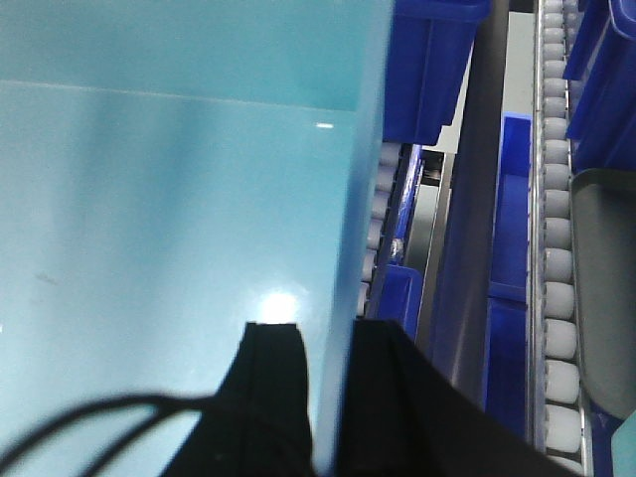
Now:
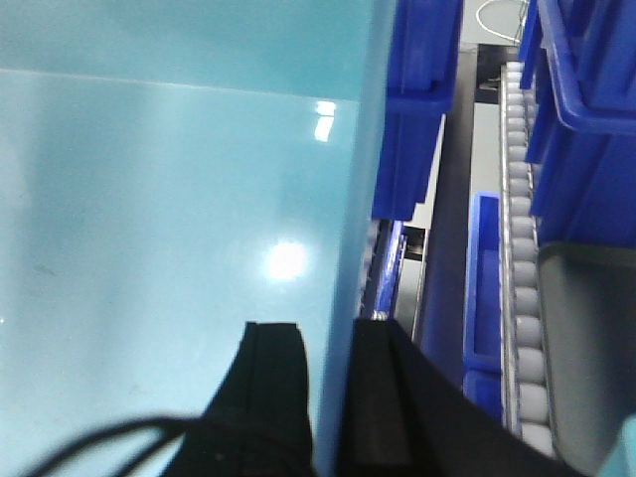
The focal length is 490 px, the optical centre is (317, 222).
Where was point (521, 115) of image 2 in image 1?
[559, 25]
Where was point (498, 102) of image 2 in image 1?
[534, 11]
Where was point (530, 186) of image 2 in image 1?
[566, 105]
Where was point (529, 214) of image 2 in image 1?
[564, 137]
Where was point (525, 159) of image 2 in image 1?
[562, 75]
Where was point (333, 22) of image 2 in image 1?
out of view
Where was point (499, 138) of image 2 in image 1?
[534, 52]
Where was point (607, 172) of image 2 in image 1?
out of view
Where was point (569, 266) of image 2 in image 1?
[607, 195]
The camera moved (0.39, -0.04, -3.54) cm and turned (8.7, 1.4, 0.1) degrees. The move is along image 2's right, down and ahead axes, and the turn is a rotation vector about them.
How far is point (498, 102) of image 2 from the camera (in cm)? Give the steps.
In image 1: (534, 11)
Lens distortion: small
With the camera's turn undone = (534, 11) rotated by (-8.7, -1.4, -0.1) degrees = (509, 96)
Parallax in x = 509 - 498 = 11 px
Pixels from centre = 509 - 317 = 192 px
Depth = (focal length * move right - pixels from centre * move ahead) / parallax = (490 * 0.39 - 192 * (-3.54)) / 11 = (191.1 - (-679.68)) / 11 = 870.78 / 11 = 79.2 cm
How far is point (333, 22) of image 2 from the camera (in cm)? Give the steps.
In image 1: out of view, so can't triangulate
Depth by eye ≈ 20.6 cm
